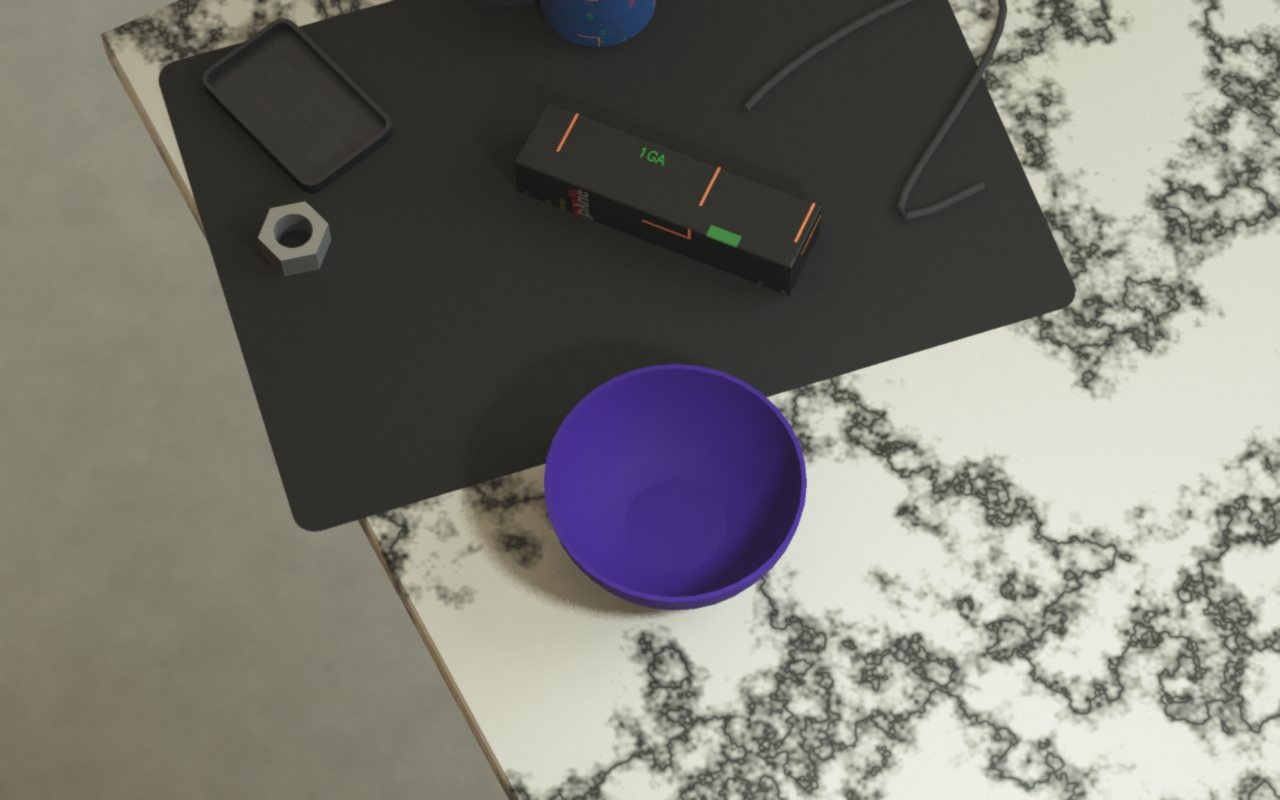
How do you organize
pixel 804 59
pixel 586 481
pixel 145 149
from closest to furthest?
pixel 586 481 → pixel 804 59 → pixel 145 149

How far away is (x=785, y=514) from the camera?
1932mm

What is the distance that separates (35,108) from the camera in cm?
313.3

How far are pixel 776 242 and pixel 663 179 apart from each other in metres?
0.08

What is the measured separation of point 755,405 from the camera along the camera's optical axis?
1.94 meters

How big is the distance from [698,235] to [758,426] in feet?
0.46

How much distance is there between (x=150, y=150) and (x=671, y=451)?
4.132 ft

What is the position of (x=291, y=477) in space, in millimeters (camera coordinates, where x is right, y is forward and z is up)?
(-211, 1984, -47)

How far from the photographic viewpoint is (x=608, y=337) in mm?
2026

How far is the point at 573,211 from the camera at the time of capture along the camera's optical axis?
206.3 cm

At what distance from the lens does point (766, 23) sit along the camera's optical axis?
6.985 ft

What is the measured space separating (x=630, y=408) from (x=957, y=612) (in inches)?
9.03

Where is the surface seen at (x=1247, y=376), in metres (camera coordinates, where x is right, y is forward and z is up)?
(0.373, 2.009, 0.014)

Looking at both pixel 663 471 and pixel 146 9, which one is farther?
pixel 146 9

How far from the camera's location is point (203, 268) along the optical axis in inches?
120.12

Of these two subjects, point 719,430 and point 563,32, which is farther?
point 563,32

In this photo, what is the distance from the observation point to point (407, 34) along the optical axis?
2.13 meters
